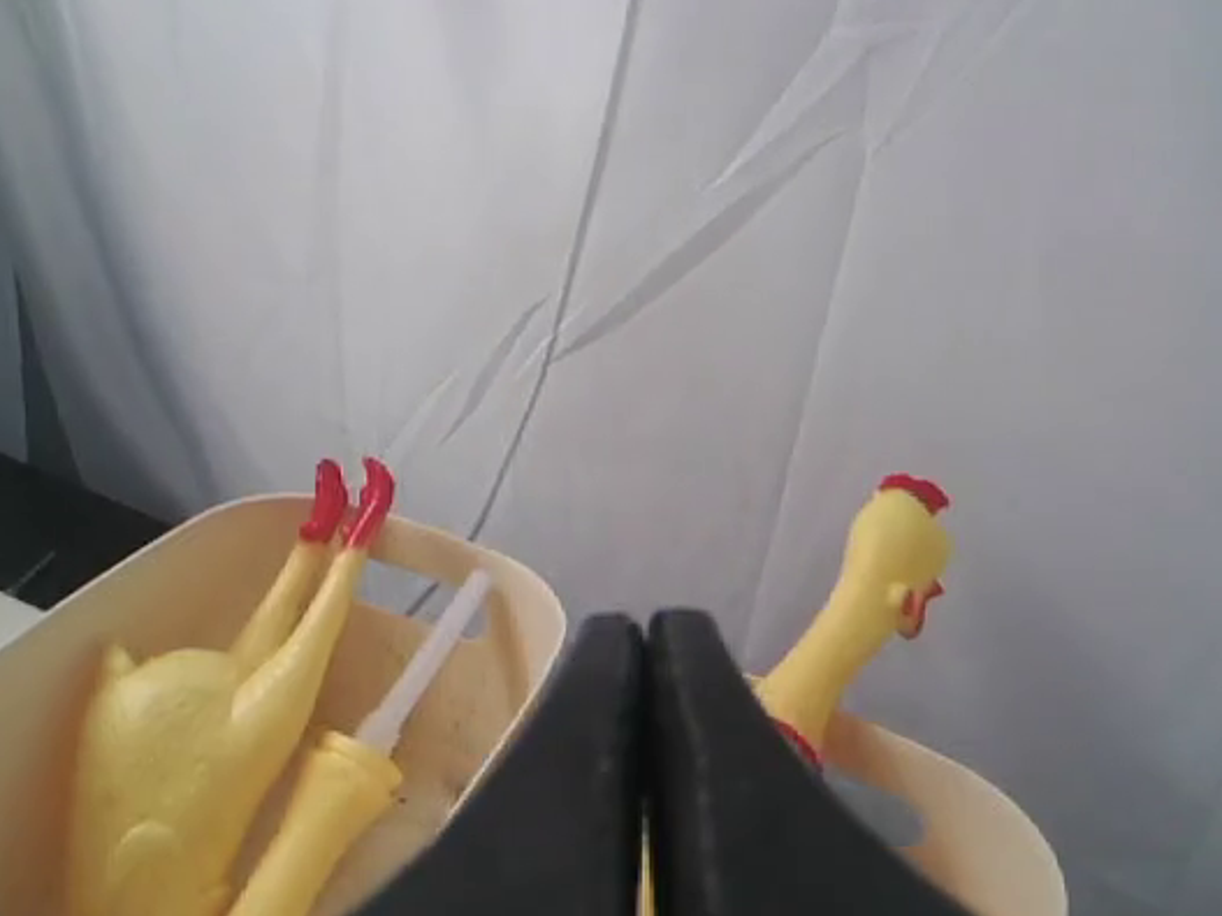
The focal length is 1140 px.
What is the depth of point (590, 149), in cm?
57.8
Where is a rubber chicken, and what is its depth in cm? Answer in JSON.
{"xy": [193, 729], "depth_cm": 45.2}
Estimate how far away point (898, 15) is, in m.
0.495
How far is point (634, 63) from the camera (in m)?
0.551
